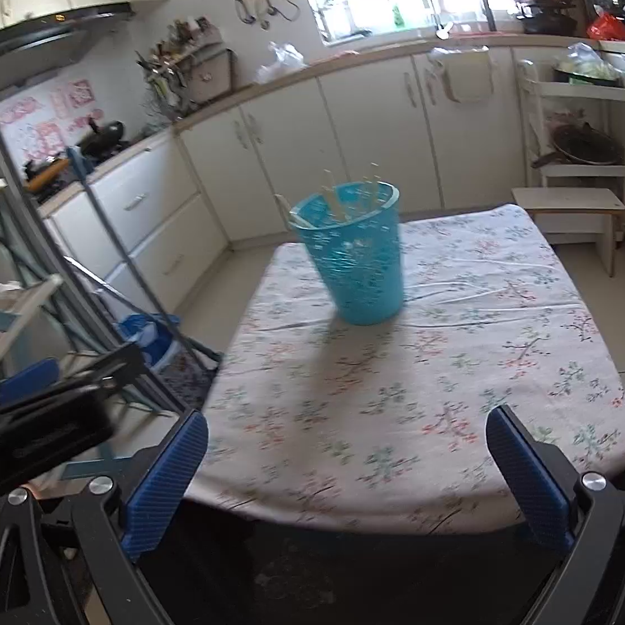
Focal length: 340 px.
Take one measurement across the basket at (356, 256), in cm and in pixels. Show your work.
True size: about 19.4 cm
Edge pixels: (344, 183), (351, 323)
Size in pixels = sqrt((351 - 344)^2 + (323 - 183)^2) = 140 px
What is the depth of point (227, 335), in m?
1.290
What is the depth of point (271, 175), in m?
1.446
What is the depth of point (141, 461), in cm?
7.9
